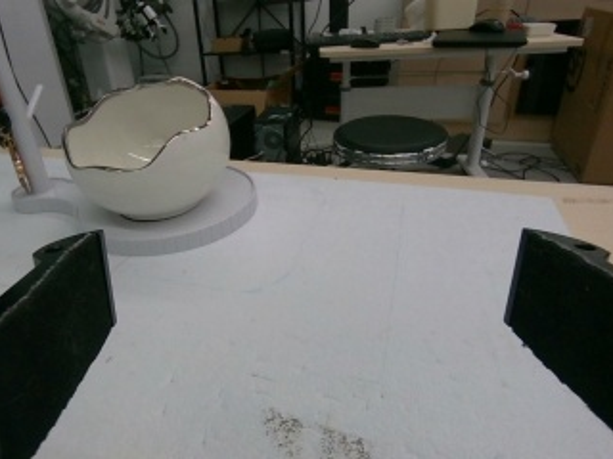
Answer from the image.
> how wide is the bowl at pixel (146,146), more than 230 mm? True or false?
false
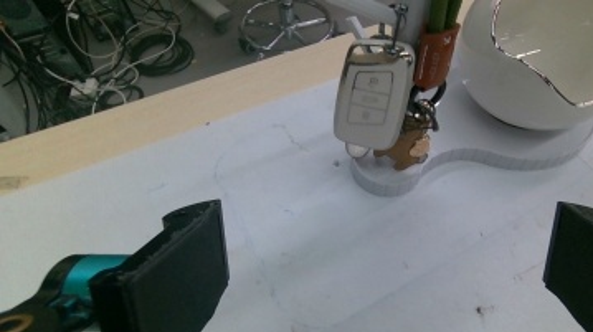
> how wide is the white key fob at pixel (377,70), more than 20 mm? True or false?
true
